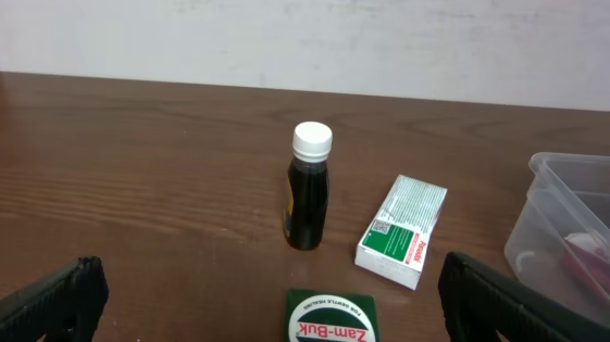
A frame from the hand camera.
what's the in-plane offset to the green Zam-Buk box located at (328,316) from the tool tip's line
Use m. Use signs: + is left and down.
(-0.044, 0.133)

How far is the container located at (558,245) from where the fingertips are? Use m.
0.263

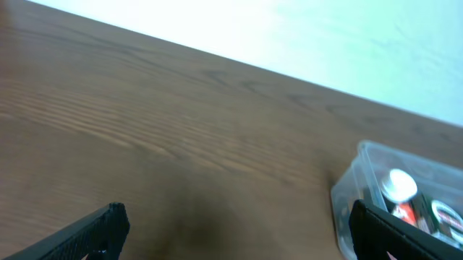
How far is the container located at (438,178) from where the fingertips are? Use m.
0.371

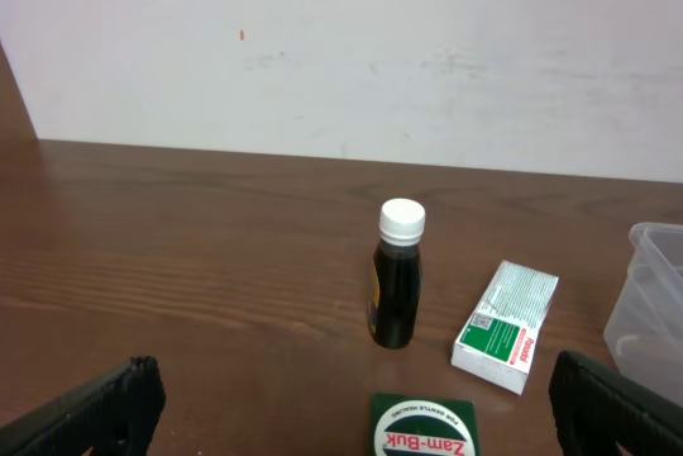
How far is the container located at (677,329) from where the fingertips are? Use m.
0.268

